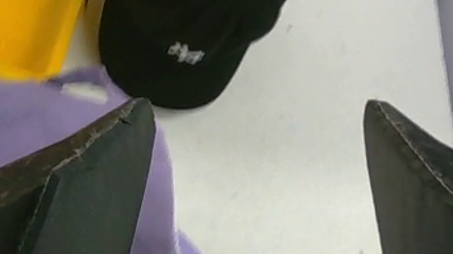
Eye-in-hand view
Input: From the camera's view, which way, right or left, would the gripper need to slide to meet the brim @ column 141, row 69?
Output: left
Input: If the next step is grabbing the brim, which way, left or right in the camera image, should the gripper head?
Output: left
